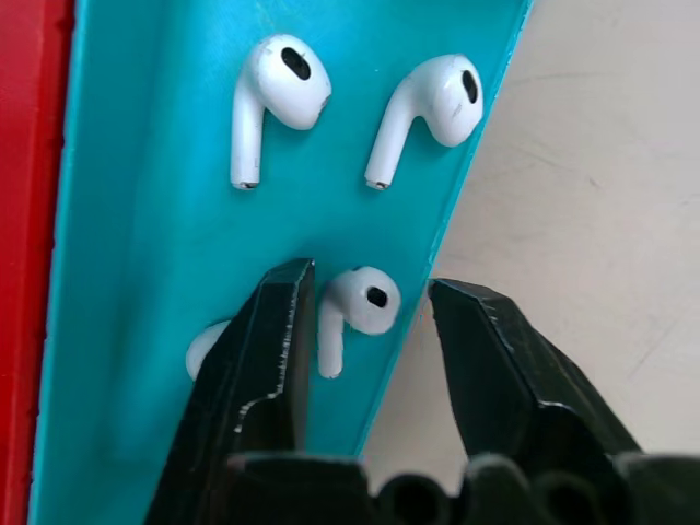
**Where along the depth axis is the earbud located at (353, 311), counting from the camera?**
0.099m

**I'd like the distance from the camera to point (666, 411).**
0.134m

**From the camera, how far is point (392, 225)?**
0.104m

